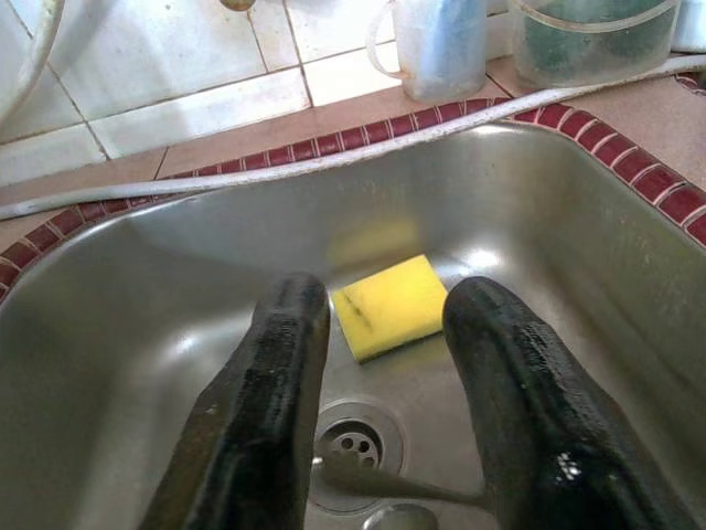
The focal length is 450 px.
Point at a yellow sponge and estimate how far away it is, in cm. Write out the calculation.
Position in the image: (388, 309)
Opposite edges: (343, 328), (444, 287)
Span in the image = √((444 - 343)² + (328 - 287)²) = 109 px
Real span ≈ 9.3 cm
Distance = focal length · real span / span in the image = 450 · 9.3 / 109 = 38.4 cm
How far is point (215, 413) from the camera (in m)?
0.058
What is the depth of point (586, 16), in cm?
26.8
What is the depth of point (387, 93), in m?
0.377
